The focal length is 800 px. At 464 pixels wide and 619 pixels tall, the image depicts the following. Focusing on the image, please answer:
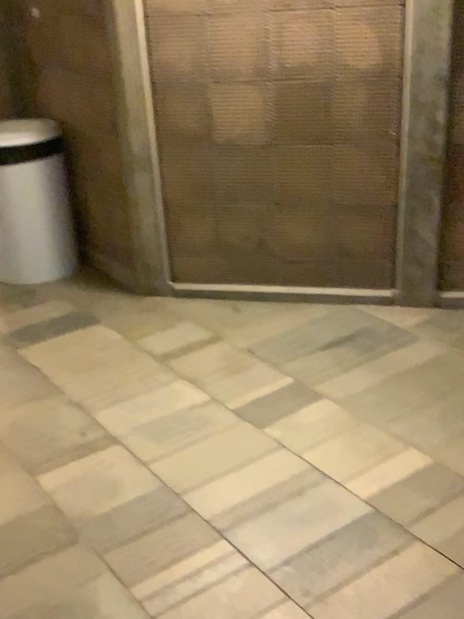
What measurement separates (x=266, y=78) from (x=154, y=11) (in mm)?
518

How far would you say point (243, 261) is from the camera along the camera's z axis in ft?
11.8

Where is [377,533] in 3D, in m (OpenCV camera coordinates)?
(0.39, 0.60, 2.13)

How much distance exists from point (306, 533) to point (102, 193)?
2159mm

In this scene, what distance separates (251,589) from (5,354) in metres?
1.68

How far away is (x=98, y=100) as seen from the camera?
3.56m

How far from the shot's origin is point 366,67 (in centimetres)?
311

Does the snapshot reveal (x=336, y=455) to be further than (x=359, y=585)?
Yes

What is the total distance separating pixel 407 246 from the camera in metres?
3.36

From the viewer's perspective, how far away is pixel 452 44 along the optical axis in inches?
118

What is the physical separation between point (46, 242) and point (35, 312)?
1.51ft

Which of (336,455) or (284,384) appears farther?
(284,384)

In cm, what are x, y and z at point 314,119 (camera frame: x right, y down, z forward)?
(33, -77, 324)

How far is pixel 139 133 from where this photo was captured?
3413mm

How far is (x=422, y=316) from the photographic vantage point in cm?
331

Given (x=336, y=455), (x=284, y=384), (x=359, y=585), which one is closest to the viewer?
(x=359, y=585)

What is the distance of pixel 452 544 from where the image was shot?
207cm

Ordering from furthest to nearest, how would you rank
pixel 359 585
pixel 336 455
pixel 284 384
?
pixel 284 384, pixel 336 455, pixel 359 585

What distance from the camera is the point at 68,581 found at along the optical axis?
2018 millimetres

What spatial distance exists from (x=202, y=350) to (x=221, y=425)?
56 cm

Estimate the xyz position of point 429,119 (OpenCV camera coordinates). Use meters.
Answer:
(0.77, -0.74, 3.12)

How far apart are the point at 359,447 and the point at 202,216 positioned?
1.45 meters
